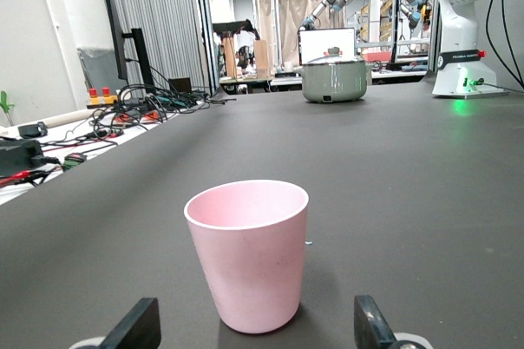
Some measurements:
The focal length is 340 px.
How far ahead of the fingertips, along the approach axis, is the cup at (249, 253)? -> About 2.0 centimeters
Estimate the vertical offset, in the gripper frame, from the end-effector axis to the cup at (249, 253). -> Up by 2.8 centimeters
